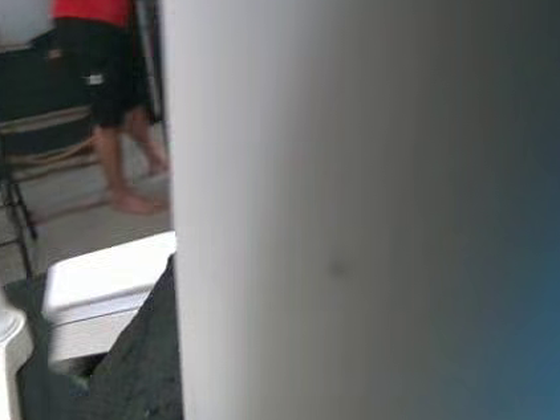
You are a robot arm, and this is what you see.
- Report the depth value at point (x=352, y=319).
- 44mm
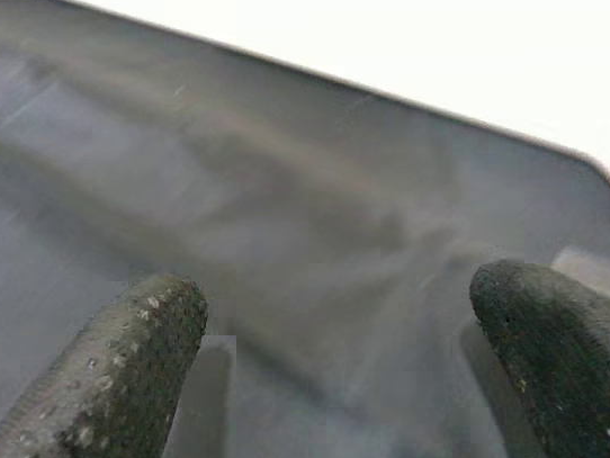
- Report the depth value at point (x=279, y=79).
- 272mm
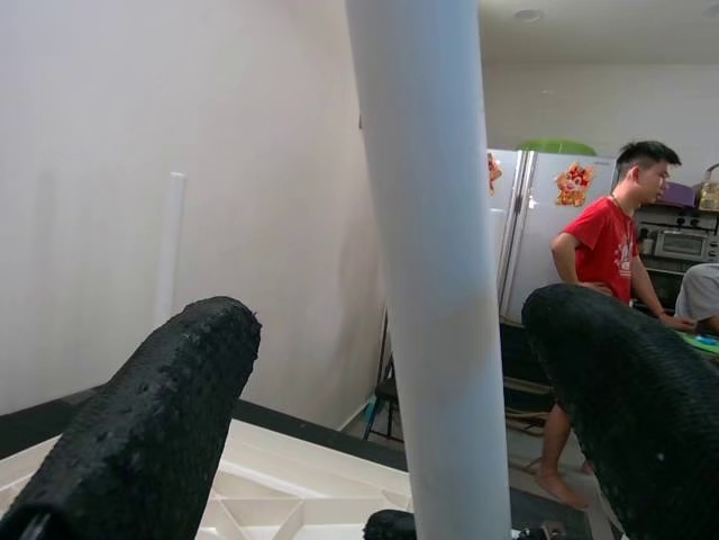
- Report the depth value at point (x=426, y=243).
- 79mm
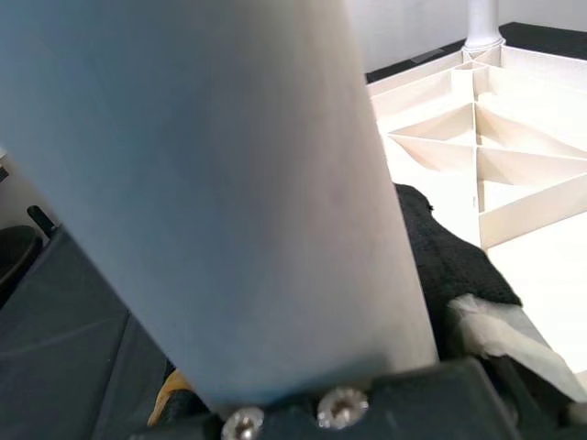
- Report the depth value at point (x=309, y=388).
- 65mm
